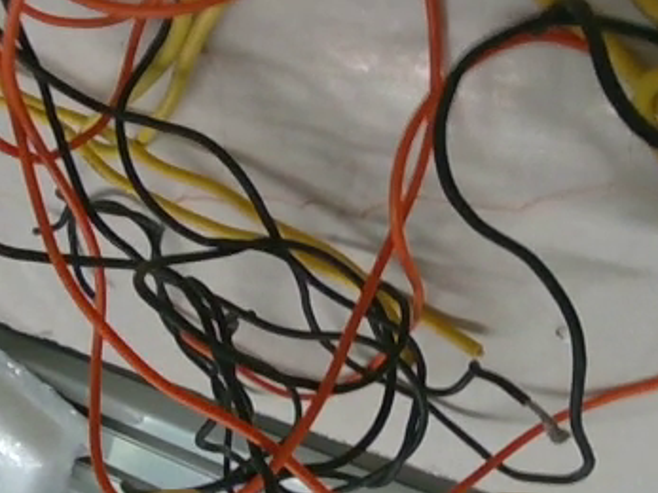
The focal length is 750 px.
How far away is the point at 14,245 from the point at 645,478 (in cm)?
17.0

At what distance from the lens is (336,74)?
0.128 metres

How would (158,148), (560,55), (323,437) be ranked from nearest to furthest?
(560,55) < (158,148) < (323,437)

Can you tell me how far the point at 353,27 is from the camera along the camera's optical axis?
12.1cm

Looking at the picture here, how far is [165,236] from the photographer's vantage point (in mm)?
174

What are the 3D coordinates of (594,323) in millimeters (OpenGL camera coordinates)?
(47, -14, -130)

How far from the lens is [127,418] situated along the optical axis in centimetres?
23.8

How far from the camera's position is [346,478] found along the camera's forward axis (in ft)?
0.616

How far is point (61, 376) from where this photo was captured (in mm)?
239

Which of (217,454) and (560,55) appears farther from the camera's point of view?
(217,454)

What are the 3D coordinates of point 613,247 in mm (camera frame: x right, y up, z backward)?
(46, 0, -120)

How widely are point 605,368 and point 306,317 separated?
61 millimetres

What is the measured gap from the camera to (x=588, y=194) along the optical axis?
117 millimetres

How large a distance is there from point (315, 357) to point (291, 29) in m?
0.077

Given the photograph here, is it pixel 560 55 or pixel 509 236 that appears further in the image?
pixel 509 236

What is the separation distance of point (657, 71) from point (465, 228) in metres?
0.045

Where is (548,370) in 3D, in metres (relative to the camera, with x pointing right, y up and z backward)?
(0.042, -0.024, -0.141)

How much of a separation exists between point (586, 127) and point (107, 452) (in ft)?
0.685

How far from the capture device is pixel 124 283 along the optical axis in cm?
19.3

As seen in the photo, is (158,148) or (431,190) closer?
(431,190)

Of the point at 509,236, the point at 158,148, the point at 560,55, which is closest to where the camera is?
the point at 560,55

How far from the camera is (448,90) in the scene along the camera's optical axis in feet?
0.364

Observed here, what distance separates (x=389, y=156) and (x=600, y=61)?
4.2 centimetres
